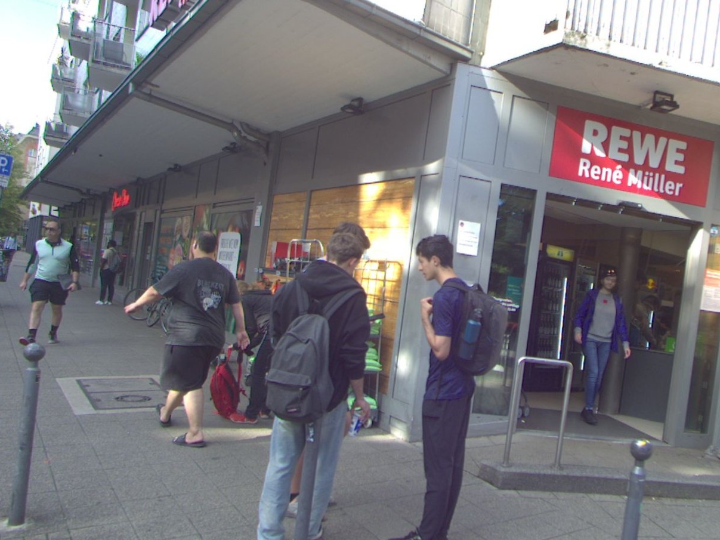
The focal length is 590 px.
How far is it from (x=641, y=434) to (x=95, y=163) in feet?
48.1

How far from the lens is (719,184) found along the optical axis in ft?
18.9

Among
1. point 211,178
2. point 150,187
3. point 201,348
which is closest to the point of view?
point 201,348

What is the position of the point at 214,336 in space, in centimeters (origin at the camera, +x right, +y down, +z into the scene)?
(-116, 53, 493)

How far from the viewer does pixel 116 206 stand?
19.8m

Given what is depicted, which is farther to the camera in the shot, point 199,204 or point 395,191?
point 199,204

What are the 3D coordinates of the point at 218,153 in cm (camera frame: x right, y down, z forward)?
(-260, -208, 1155)

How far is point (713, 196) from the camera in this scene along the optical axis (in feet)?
19.0

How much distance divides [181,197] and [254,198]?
441cm

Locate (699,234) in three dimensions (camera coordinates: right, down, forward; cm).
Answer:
(357, -37, 584)

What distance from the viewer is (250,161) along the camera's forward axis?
394 inches

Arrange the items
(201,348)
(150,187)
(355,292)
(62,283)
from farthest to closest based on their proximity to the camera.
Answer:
1. (150,187)
2. (62,283)
3. (201,348)
4. (355,292)

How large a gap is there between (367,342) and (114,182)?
18.1m

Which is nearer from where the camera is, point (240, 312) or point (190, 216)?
point (240, 312)

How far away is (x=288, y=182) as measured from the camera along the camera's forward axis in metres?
8.56

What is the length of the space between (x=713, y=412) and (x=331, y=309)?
4947mm

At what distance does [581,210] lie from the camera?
269 inches

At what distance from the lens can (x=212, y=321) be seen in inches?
196

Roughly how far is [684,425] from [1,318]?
39.3 ft

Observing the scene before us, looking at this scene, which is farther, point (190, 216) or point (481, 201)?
point (190, 216)

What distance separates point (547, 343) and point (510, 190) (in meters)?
3.86

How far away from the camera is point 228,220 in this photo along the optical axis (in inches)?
420

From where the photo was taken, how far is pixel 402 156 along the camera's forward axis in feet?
20.2
